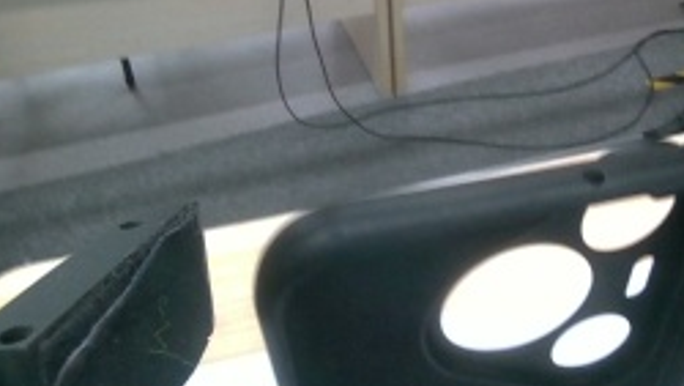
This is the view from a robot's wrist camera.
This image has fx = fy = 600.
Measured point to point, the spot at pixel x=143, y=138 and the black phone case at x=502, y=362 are 1.6 metres apart.
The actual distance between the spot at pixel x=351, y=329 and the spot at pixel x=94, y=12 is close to 1.3 metres.
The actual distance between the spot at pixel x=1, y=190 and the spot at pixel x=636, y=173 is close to 1.7 metres.
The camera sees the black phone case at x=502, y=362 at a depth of 0.1 metres.
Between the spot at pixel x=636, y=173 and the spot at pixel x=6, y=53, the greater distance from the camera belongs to the spot at pixel x=6, y=53.
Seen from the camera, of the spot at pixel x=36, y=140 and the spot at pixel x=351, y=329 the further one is the spot at pixel x=36, y=140.
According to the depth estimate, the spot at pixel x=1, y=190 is 1.5 metres from the camera.
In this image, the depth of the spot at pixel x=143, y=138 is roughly 1.6 metres.
